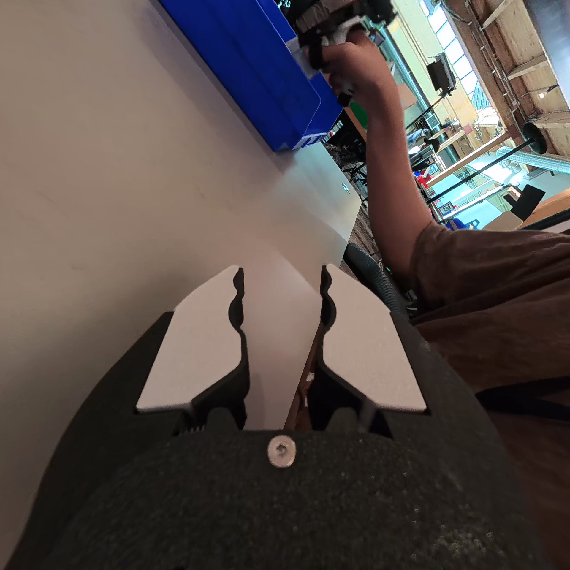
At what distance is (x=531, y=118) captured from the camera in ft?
15.781

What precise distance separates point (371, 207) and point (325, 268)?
0.364 meters

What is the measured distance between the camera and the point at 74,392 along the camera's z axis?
0.360 feet

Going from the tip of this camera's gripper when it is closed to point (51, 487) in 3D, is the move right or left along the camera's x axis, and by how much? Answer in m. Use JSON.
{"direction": "left", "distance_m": 0.045}

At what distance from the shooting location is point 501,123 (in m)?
4.994

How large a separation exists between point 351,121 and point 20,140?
1.792m

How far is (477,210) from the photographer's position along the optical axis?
4686mm

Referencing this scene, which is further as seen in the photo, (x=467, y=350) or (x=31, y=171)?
(x=467, y=350)

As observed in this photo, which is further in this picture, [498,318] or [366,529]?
[498,318]

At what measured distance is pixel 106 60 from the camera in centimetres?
21.8

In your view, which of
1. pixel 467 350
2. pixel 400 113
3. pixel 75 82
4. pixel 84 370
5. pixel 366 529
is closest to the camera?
pixel 366 529

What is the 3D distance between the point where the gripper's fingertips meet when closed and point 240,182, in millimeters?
188

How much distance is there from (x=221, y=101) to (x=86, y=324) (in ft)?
1.197

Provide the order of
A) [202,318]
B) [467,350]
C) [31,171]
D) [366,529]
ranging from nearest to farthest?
[366,529], [202,318], [31,171], [467,350]

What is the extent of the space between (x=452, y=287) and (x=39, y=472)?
45.4 centimetres

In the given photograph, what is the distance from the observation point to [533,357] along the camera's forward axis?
8.57 inches

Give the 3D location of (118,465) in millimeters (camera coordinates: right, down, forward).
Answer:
(-35, 38, 50)

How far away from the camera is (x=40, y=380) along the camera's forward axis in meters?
0.104

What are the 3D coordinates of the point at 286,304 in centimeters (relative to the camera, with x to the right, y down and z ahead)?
(0.2, 2.0, 24.6)

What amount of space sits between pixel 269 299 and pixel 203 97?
0.938ft

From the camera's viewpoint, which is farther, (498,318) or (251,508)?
(498,318)

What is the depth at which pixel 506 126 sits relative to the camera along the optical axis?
4972 mm

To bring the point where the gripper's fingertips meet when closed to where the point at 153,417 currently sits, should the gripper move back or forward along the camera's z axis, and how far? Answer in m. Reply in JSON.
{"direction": "back", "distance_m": 0.084}

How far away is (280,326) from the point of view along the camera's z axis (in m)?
0.226

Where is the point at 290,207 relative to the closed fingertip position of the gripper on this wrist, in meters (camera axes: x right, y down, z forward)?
(0.009, -0.104, 0.208)

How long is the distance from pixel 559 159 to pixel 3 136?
22.258ft

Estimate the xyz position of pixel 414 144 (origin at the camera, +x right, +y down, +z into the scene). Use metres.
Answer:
(2.035, -2.217, 3.764)
